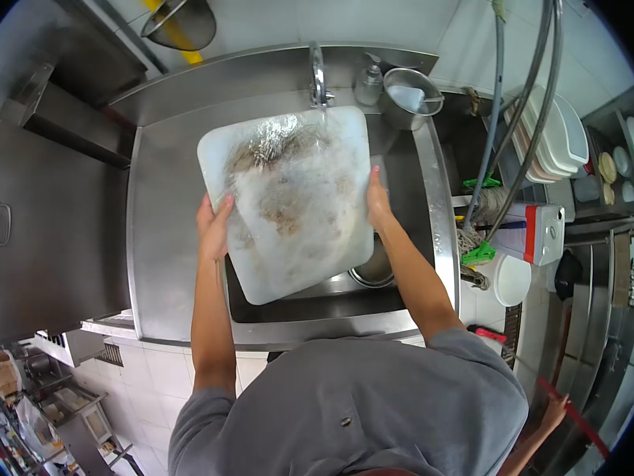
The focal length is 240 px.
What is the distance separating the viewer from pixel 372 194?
51.1cm

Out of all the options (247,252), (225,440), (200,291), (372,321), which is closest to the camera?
(225,440)

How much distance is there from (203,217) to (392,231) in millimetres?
368

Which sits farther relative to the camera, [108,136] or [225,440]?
[108,136]

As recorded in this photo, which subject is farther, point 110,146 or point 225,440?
point 110,146

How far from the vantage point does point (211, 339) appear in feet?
1.217

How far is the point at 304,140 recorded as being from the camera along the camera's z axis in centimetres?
43.6

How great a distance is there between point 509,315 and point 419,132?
1617mm

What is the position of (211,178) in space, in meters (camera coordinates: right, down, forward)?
(-0.184, -0.107, 0.391)

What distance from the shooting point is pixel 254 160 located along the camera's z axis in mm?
413

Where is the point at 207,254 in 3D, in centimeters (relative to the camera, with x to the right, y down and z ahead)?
(-20.2, 3.0, 41.5)

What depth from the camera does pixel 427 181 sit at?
1.872 feet

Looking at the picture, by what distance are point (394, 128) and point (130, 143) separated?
0.815m

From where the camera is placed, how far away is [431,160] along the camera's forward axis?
1.895 ft

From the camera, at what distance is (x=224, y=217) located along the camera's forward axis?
0.414 metres

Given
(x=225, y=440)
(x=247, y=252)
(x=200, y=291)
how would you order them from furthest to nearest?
(x=247, y=252) → (x=200, y=291) → (x=225, y=440)

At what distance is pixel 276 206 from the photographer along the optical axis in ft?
1.529

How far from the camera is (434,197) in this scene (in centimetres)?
56.6

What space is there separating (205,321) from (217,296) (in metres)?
0.054

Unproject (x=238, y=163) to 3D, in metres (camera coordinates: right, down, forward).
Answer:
(-0.138, -0.133, 0.402)

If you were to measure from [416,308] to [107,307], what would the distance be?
0.857m

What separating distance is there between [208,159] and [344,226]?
0.328m
